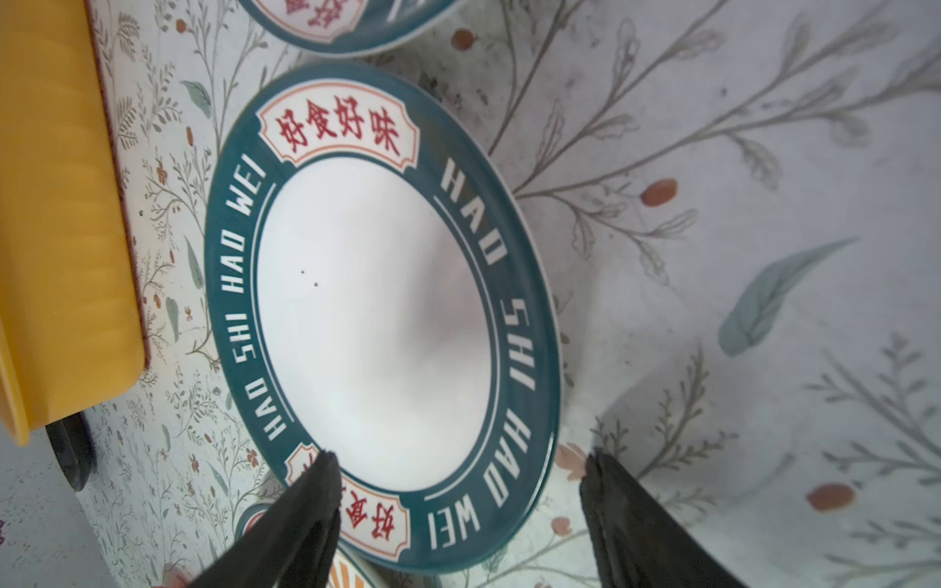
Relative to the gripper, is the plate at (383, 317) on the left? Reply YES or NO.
YES.
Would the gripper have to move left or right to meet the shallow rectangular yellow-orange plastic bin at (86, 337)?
Left, judging by the image.
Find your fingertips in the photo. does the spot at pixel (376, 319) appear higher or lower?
In the photo, the spot at pixel (376, 319) appears higher than the fingertips.
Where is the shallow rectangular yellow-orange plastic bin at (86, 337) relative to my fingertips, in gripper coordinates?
Shift 26.8cm left, 4.8cm down and 13.4cm forward.
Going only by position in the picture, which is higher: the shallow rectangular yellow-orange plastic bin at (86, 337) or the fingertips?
In the picture, the shallow rectangular yellow-orange plastic bin at (86, 337) appears higher than the fingertips.
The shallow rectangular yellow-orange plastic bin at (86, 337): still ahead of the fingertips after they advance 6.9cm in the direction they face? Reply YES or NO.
YES.
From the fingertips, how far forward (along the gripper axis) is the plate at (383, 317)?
That'd be 4.9cm.
